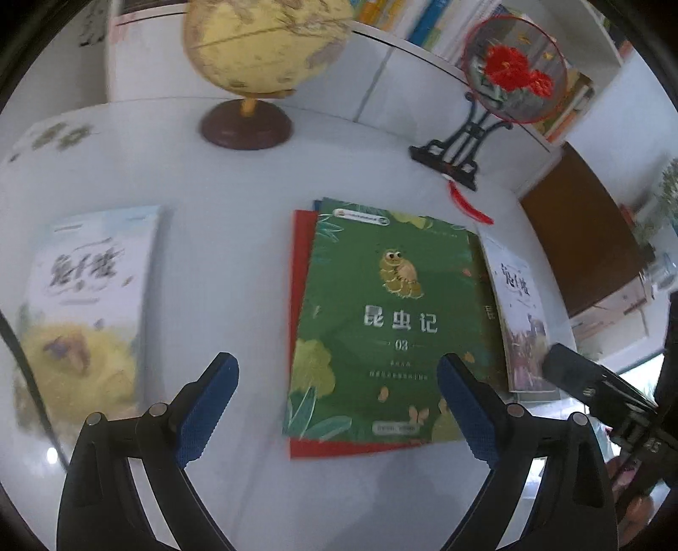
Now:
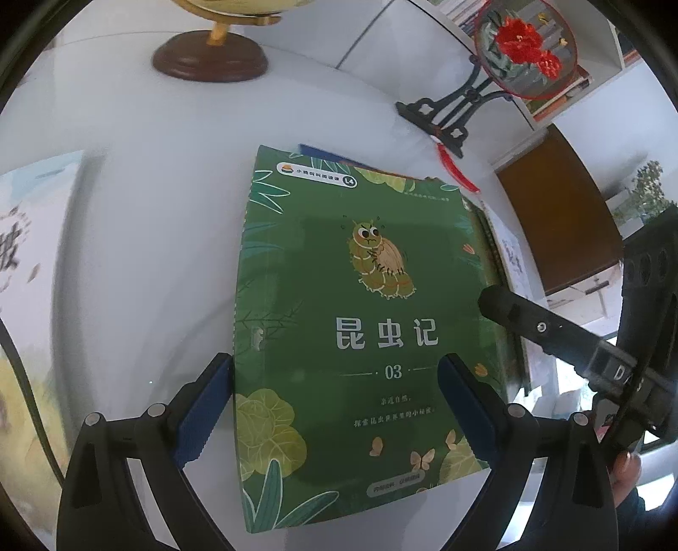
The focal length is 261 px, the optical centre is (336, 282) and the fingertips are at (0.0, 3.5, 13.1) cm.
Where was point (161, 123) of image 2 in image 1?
[214, 186]
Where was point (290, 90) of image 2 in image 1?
[312, 151]
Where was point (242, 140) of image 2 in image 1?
[280, 195]
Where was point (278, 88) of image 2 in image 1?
[304, 149]
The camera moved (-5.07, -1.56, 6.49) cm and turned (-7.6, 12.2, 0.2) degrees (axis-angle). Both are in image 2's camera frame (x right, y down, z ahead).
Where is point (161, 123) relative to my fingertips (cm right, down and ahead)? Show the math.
In image 1: (214, 186)
Lens distortion: too large to triangulate
Depth ≈ 13.3 cm
Right of the camera ≈ -12.9 cm
Down from the camera ≈ -11.7 cm
From the fingertips = (right, down, depth) − fingertips = (-12.9, -11.7, 13.3) − (0.0, 3.5, 13.1) = (-12.9, -15.2, 0.2) cm
Between the fingers? no
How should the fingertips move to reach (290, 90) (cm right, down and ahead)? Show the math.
In image 1: (312, 151)
Lens distortion: too large to triangulate
Depth ≈ 22.3 cm
Right of the camera ≈ -5.0 cm
Down from the camera ≈ -20.7 cm
From the fingertips = (right, down, depth) − fingertips = (-5.0, -20.7, 22.3) − (0.0, 3.5, 13.1) = (-5.0, -24.2, 9.2) cm
Between the fingers? no
